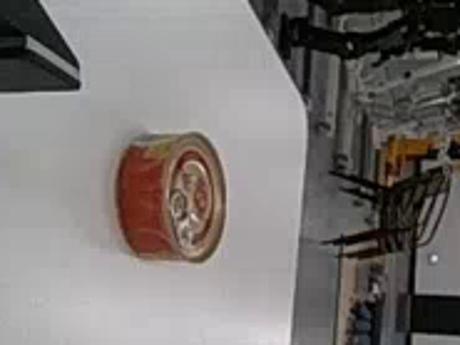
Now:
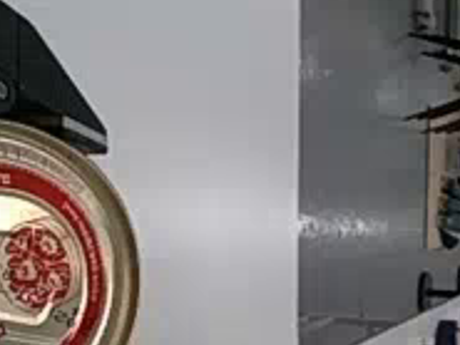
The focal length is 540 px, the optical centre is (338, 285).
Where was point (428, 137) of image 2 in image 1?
[341, 261]
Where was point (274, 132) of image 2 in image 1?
[289, 227]
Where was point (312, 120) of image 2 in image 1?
hidden
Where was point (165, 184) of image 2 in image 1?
[246, 246]
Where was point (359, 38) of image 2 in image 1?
hidden
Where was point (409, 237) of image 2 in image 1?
out of view
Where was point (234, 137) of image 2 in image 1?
[273, 226]
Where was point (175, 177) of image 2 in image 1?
[250, 243]
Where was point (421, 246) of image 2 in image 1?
out of view
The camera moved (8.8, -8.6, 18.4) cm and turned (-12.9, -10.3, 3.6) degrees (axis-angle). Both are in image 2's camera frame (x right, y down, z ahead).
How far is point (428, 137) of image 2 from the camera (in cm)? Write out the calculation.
Same point in image 1: (341, 261)
Lens distortion: small
Without the rotation = (341, 261) rotated by (12.9, 10.3, -3.6) degrees = (436, 131)
Disparity in x = 436 - 428 = 8 px, too small to triangulate
Depth: about 433.2 cm
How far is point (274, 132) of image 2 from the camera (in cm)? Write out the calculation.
Same point in image 1: (289, 227)
Lens distortion: small
Without the rotation = (289, 227) rotated by (12.9, 10.3, -3.6) degrees = (379, 99)
Disparity in x = 379 - 274 = 105 px
Pixels from centre = 379 - 338 = 41 px
Depth = (focal length * move right - pixels from centre * move ahead) / disparity = (540 * 8.8 - 41 * 18.4) / 105 = (4752 - 754.4) / 105 = 3997.6 / 105 = 38.1 cm
